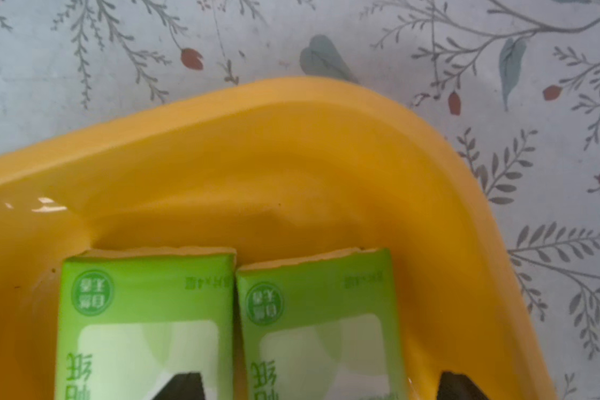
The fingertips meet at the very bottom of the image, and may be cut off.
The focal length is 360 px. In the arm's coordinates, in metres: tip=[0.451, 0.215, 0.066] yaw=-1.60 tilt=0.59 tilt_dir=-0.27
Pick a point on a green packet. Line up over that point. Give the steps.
Green packet: at (328, 393)
Going straight down, the gripper lands at: (310, 369)
Offset right in the image ≈ 0.005 m
Offset up in the image ≈ -0.008 m
Image right, in the arm's axes = (cos(yaw), sin(yaw)) = (cos(-1.60), sin(-1.60)) = (-0.029, -1.000)
Image up, in the arm's axes = (-sin(yaw), cos(yaw)) = (1.000, -0.029)
Move = offset right × image right + offset up × image up = 0.005 × (-0.029, -1.000) + (-0.008) × (1.000, -0.029) = (-0.008, -0.005) m
Goal = tip + move = (0.451, 0.215) + (-0.008, -0.005) = (0.443, 0.210) m
Distance to move = √((-0.008)² + (-0.005)²) = 0.009 m
Lined up to begin with (within 0.02 m)? 0.009 < 0.02, so yes
